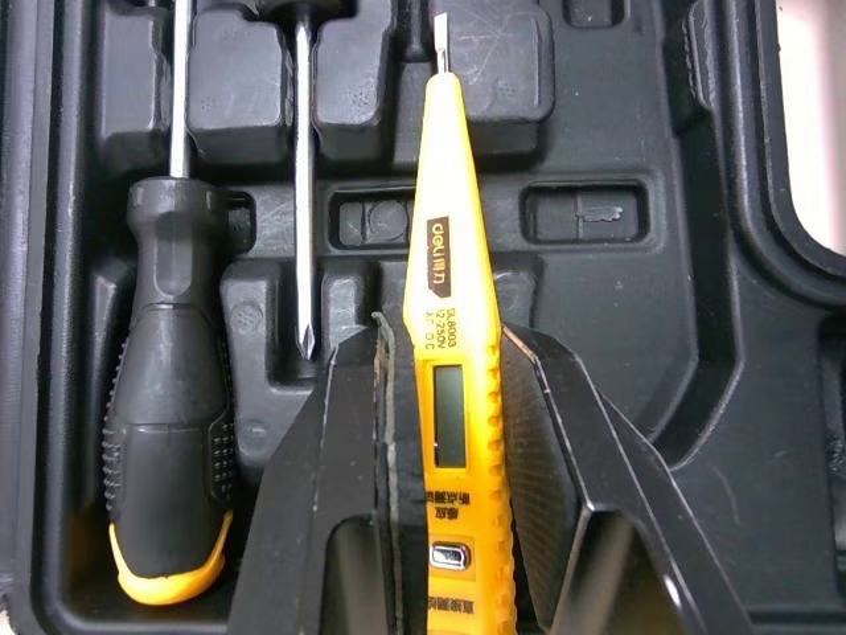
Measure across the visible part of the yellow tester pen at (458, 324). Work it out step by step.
Actual size: about 1.7 cm
Endpoints: (408, 328), (499, 321)
Size in the image = sqrt((499 - 408)^2 + (328 - 321)^2) = 91 px
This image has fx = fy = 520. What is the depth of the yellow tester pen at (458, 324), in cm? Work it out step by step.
Depth = focal length * actual size / size in the image = 520 * 1.7 / 91 = 9.7 cm
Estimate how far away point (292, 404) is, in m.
0.104
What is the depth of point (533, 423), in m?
0.073
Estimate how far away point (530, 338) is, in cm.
8.9
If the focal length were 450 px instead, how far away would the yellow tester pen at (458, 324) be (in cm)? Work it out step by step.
Depth = focal length * actual size / size in the image = 450 * 1.7 / 91 = 8.4 cm
